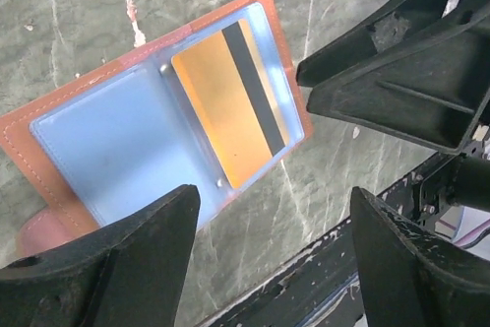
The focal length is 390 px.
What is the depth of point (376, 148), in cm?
35.9
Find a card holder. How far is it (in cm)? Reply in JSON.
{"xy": [161, 122], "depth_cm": 19.1}
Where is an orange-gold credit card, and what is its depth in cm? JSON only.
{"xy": [222, 75], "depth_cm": 21.1}
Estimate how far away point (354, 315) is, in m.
0.366
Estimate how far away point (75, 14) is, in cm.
16.4
